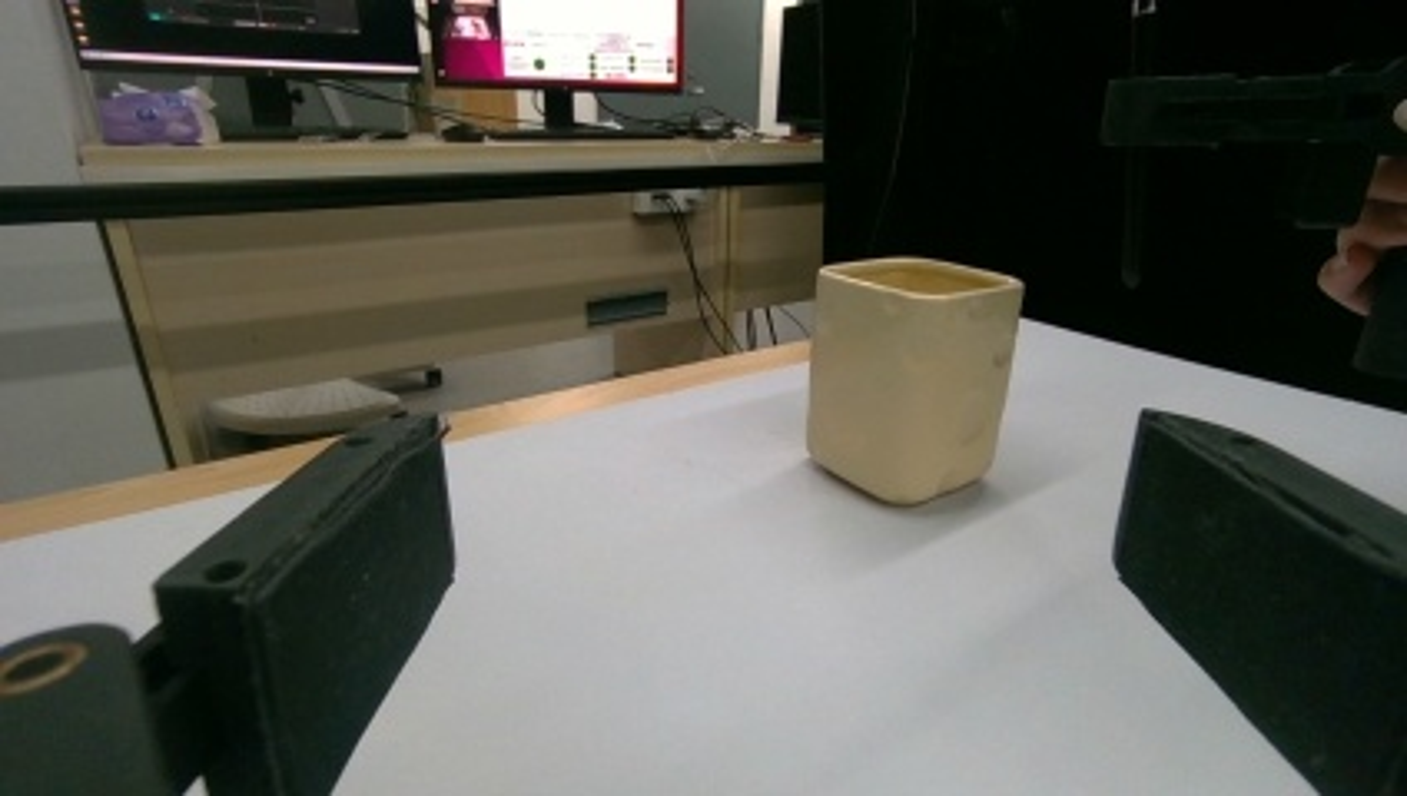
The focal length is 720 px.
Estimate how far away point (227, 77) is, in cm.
144.5
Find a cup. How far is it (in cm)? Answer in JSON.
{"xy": [917, 316], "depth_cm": 32.1}
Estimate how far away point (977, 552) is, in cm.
32.7
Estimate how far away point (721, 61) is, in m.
3.144
